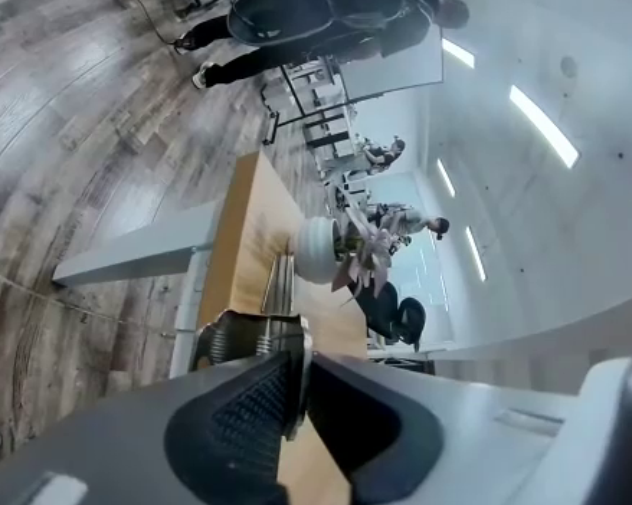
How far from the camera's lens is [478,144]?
4021mm

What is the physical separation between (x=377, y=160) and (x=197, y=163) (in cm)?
318.3

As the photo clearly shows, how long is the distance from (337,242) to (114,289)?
86.3 cm

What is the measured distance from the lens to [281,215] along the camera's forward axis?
0.648 ft

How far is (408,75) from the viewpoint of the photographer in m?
1.525

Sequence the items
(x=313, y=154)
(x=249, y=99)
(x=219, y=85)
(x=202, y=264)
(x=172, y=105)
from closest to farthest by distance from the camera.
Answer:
(x=202, y=264) → (x=172, y=105) → (x=219, y=85) → (x=249, y=99) → (x=313, y=154)

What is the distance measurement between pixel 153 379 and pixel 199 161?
1120mm

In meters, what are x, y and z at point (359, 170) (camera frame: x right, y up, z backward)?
(0.798, 1.496, -3.803)

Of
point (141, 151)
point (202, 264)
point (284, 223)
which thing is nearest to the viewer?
point (202, 264)

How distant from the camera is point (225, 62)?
4.418ft

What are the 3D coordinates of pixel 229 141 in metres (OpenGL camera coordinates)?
(-0.606, 0.794, -1.374)

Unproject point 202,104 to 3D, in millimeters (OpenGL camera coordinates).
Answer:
(-709, 950, -1112)

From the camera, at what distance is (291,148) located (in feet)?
8.650

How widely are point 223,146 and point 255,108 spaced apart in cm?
83.2

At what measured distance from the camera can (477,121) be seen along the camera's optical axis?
12.301 ft

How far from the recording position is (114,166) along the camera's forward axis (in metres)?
0.617

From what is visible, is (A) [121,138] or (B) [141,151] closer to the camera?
(A) [121,138]

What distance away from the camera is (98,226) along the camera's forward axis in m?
0.562

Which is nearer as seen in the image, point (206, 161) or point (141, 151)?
point (141, 151)

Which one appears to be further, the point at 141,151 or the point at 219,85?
the point at 219,85

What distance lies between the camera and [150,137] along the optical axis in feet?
2.541

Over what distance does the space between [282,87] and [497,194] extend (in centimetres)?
472.9

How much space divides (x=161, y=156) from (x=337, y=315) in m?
1.068
